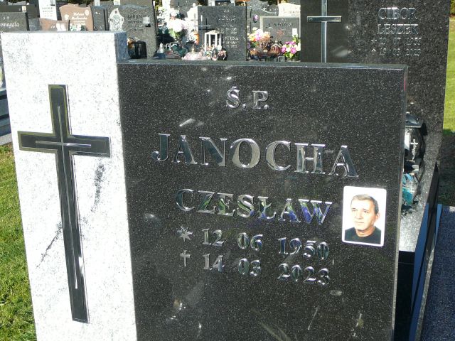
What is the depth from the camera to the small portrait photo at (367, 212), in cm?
141.5
